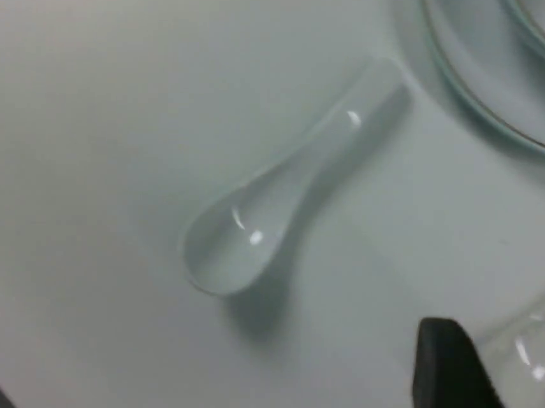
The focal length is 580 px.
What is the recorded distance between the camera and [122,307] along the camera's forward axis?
0.286 metres

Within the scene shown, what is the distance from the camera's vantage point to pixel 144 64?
11.42 inches

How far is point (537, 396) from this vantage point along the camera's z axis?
28.3 centimetres

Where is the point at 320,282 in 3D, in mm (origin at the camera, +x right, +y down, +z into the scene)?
(24, 40, 287)

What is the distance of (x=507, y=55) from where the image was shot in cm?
28.3

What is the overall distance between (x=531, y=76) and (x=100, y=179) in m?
0.218

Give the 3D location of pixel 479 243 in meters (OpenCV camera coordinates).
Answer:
(0.105, 0.020, 0.288)

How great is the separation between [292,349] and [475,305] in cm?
9.4

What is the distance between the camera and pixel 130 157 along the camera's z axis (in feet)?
0.947

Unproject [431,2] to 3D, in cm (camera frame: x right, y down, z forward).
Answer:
(7.9, -10.1, 28.6)

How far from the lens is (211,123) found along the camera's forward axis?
0.949 ft

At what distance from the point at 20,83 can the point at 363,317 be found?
203 mm

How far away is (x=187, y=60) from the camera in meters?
0.290

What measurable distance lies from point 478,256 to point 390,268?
0.045m

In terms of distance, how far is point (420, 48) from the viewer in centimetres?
29.0

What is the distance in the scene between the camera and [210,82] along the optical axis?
0.952ft

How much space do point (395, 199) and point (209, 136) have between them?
98mm

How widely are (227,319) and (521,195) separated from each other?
0.529 feet
